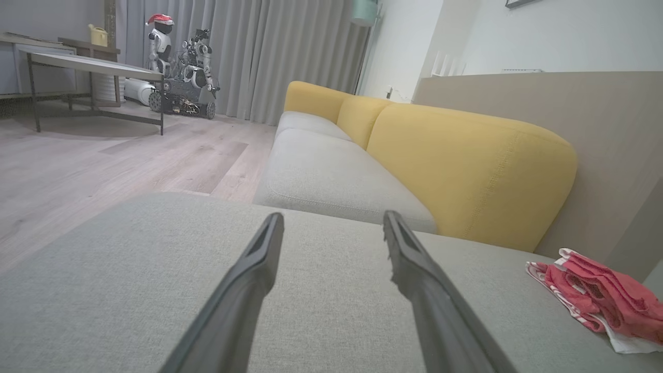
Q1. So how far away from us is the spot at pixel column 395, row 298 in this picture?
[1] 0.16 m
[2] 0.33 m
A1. [2]

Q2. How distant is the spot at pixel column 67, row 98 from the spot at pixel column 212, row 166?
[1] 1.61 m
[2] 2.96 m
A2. [1]

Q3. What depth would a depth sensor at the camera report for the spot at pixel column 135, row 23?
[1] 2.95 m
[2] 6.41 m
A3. [1]

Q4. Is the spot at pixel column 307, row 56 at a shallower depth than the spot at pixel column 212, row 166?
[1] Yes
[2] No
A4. [2]

